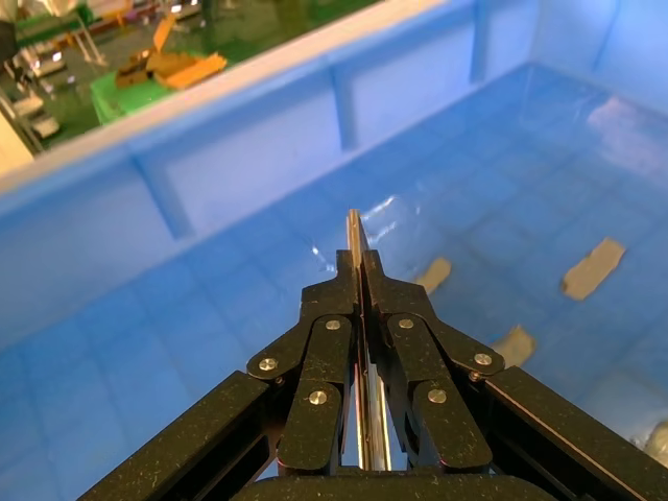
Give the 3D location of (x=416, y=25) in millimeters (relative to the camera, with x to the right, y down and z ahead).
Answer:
(48, -131, 265)

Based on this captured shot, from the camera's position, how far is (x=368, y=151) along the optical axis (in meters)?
0.30

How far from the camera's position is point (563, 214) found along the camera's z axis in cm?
25.6

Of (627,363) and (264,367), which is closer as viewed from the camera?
(264,367)

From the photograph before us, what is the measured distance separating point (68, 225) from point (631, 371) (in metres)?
0.27

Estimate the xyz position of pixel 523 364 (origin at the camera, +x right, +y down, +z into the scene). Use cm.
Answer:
(8.4, 5.1, 20.2)

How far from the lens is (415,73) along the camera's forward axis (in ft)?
0.94

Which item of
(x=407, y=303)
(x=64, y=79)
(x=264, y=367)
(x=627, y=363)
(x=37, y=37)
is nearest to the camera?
(x=264, y=367)

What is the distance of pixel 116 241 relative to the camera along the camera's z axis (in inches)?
9.28

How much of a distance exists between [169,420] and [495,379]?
0.15 m

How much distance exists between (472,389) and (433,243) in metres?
0.15

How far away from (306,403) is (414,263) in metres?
0.16

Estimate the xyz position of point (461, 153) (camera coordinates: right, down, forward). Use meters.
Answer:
(0.082, -0.062, 0.295)

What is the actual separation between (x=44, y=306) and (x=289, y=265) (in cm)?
12.9

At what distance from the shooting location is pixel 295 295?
9.31 inches

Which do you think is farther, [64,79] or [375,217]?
[64,79]

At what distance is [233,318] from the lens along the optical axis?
231 millimetres

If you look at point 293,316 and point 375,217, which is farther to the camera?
point 375,217

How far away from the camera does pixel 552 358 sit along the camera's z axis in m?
0.20

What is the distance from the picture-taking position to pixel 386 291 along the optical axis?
0.452 feet

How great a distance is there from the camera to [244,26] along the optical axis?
2.84 metres

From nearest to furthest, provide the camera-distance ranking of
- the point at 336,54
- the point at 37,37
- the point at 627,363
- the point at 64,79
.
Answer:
the point at 627,363
the point at 336,54
the point at 37,37
the point at 64,79

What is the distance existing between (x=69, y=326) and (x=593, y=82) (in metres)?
0.36
